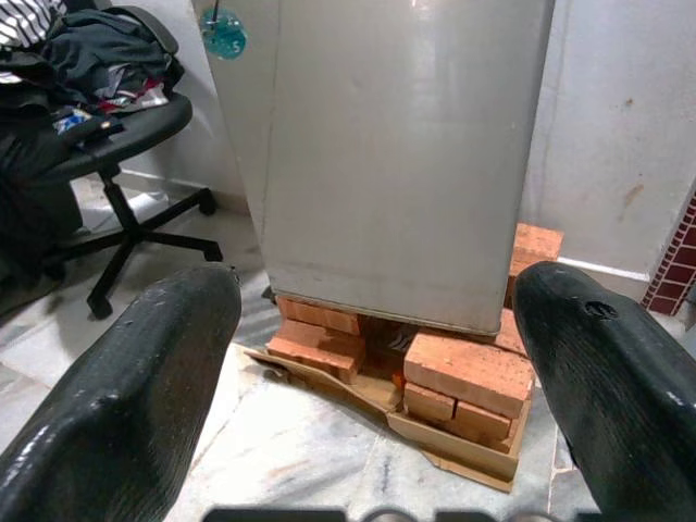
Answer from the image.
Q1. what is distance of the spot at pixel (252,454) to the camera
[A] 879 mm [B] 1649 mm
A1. [A]

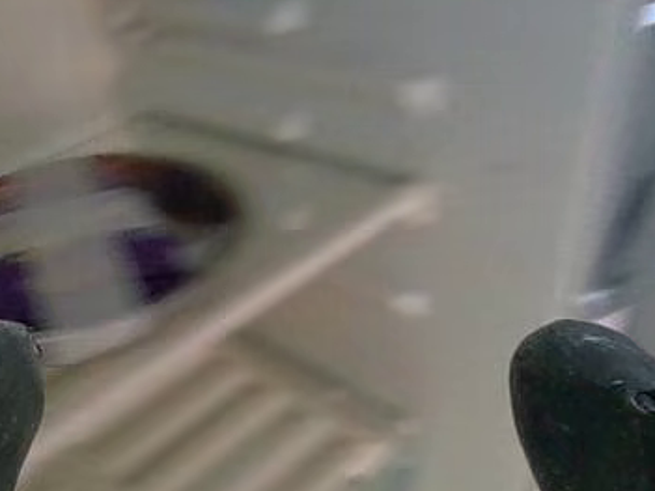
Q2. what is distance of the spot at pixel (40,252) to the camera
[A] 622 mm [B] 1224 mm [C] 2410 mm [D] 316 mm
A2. [D]

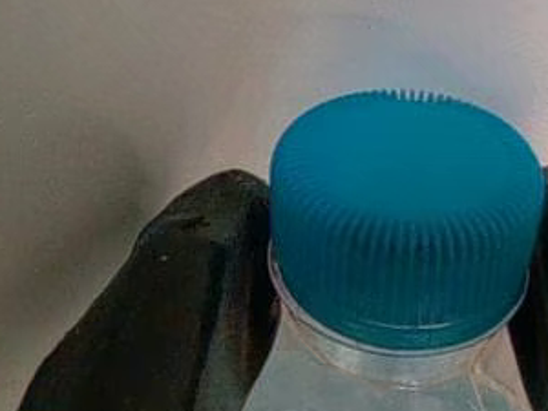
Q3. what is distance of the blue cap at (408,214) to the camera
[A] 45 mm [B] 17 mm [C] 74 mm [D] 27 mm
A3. [C]

